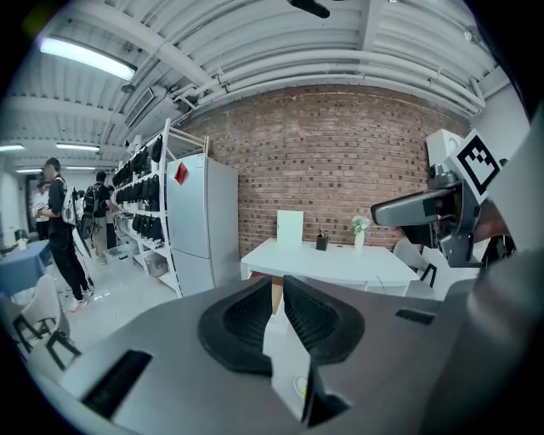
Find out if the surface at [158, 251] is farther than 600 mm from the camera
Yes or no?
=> Yes.
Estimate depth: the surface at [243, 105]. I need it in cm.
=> Estimated at 127.9 cm.
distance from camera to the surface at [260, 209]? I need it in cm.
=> Looks like 140.9 cm.
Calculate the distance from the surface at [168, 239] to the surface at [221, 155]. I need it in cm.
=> Around 114.5 cm.
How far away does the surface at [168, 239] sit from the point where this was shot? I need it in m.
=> I'd say 1.075 m.
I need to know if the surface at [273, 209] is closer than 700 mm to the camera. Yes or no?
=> No.
